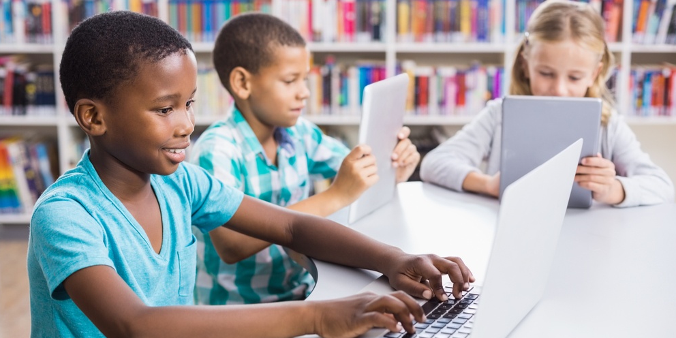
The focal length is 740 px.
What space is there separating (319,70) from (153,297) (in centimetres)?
240

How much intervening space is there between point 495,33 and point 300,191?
6.26 ft

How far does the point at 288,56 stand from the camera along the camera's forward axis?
5.54 feet

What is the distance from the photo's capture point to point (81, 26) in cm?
105

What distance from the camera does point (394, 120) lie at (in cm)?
156

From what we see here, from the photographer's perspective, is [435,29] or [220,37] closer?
[220,37]

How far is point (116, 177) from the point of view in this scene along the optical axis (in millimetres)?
1081

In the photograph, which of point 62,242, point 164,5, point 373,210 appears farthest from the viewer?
point 164,5

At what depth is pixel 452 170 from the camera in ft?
5.62

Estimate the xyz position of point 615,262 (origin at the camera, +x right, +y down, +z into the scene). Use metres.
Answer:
(0.46, 0.15, 1.21)

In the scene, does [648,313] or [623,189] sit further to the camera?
[623,189]

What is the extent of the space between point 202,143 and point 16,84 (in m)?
2.27

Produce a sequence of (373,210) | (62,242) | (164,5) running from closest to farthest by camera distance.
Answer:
1. (62,242)
2. (373,210)
3. (164,5)

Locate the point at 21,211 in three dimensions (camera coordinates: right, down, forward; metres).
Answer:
(-1.51, 0.20, 3.52)

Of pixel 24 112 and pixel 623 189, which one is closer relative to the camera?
pixel 623 189

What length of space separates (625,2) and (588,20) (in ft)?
5.56

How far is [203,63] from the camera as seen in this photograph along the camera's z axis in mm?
3546

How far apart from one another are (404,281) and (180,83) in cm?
42

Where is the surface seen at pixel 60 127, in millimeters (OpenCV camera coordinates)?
(-1309, -194, 3474)

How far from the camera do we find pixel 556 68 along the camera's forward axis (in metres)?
1.74

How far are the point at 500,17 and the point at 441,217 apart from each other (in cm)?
207

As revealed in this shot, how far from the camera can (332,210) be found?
149 cm

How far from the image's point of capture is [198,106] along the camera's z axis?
344 cm
